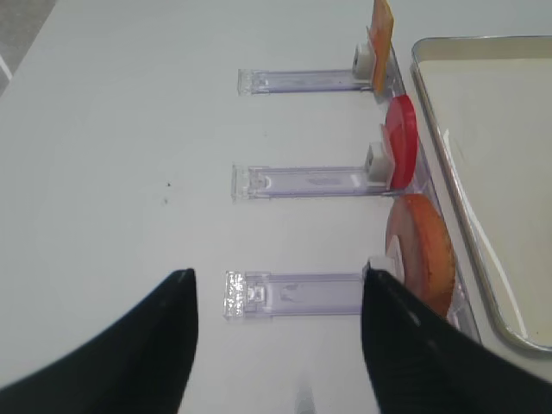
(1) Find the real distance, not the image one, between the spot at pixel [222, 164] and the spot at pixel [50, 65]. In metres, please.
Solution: Roughly 0.280 metres.
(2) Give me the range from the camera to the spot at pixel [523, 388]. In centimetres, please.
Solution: Roughly 6.4 centimetres.
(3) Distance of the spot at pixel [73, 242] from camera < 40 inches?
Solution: Yep.
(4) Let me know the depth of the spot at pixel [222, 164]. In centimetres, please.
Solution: Roughly 42.2 centimetres.
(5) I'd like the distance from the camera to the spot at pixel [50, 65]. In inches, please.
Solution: Roughly 20.7 inches.
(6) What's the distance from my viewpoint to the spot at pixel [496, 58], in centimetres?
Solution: Roughly 51.2 centimetres.
